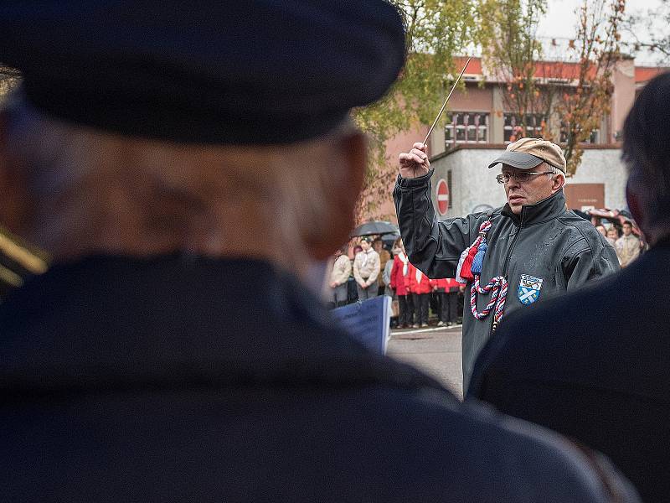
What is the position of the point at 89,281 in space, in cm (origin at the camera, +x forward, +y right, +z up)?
(86, -24, -3)

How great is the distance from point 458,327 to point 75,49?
1620 centimetres

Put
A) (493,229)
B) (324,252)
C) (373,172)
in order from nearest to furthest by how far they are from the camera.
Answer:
(324,252)
(493,229)
(373,172)

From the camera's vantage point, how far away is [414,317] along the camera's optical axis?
1755 cm

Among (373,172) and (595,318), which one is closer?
(595,318)

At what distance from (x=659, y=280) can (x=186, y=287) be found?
1.11 m

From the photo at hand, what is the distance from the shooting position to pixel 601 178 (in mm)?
22141

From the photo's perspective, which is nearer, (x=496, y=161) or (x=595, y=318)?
(x=595, y=318)

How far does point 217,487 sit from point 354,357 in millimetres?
179

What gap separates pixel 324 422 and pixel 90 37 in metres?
0.43

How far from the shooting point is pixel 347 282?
1712 centimetres

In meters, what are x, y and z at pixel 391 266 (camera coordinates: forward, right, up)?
(17.39, 1.10, -0.28)

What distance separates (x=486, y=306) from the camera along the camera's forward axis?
13.2ft

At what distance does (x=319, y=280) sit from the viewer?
1008mm

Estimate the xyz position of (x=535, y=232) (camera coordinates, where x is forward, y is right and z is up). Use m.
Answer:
(4.04, 0.91, 0.09)

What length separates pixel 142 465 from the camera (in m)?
0.82

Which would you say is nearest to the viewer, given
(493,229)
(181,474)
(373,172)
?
(181,474)

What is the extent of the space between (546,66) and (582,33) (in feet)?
12.6

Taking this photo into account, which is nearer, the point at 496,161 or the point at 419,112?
the point at 496,161

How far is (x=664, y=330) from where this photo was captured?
1.64m

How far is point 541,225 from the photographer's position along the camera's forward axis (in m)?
4.08

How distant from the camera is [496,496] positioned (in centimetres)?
85

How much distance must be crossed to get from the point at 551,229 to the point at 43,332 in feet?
11.3
